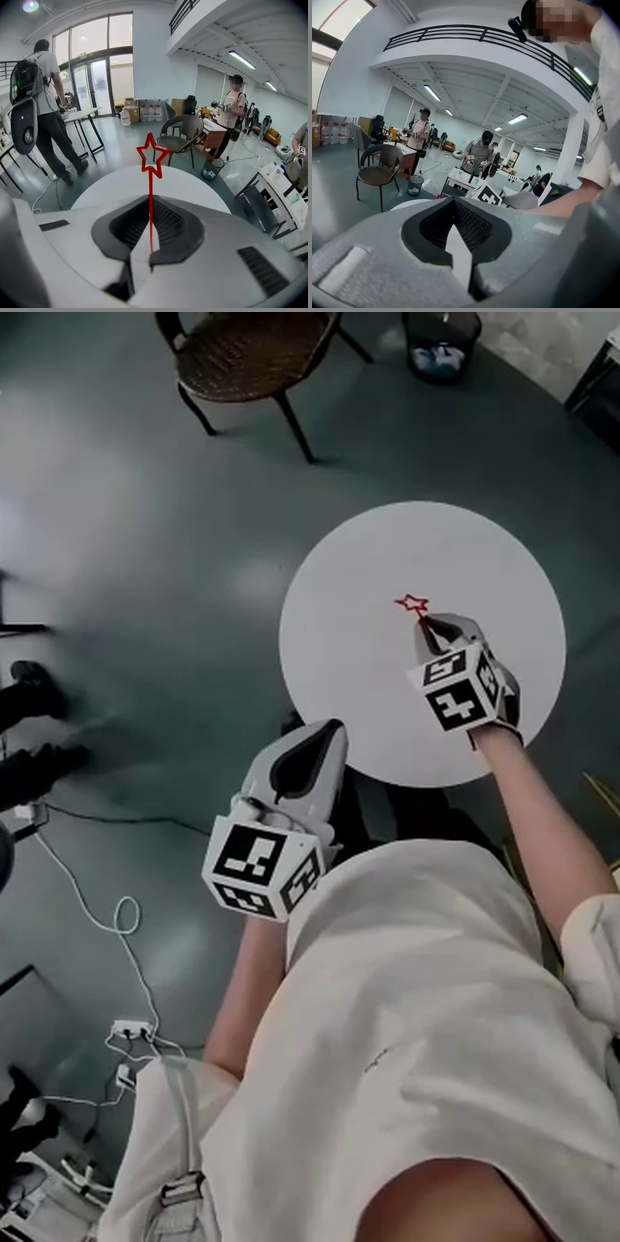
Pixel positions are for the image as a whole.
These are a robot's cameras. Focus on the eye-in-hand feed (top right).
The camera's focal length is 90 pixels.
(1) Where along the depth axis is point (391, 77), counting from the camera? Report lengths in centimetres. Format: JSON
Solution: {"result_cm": 216.8}
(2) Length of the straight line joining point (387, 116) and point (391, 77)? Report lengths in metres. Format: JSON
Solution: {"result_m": 1.628}
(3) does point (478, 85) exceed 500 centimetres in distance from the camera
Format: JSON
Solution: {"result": false}
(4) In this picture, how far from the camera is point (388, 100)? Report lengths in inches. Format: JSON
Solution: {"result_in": 101.3}
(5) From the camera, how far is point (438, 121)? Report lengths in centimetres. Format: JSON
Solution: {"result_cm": 523.3}
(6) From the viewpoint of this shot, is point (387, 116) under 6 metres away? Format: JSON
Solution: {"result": true}
